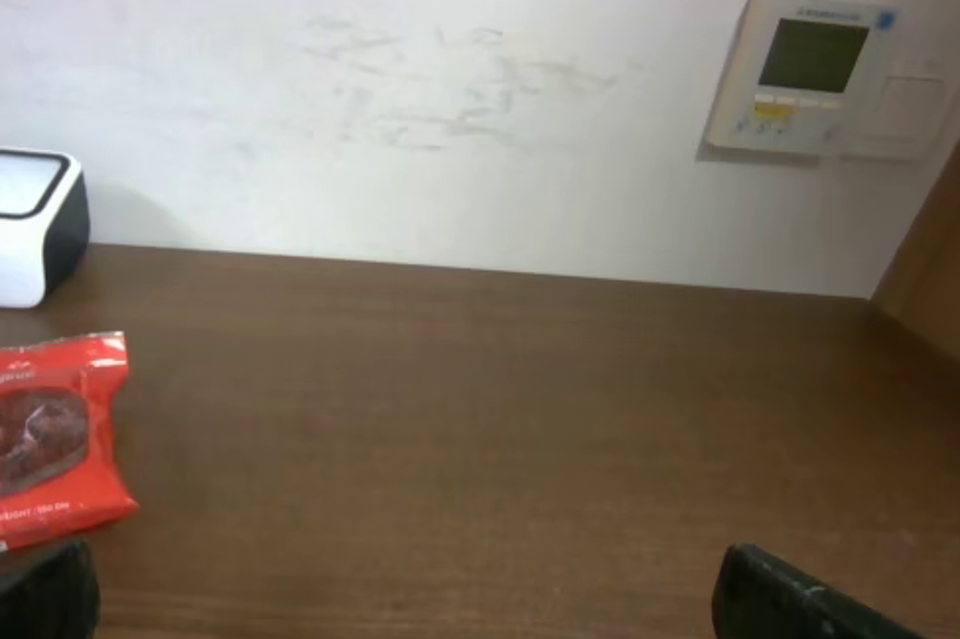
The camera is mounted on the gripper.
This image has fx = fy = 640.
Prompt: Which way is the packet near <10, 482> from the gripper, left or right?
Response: left

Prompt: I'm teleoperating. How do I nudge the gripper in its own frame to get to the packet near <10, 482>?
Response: 18.1 cm to the left, 10.9 cm down and 16.6 cm forward

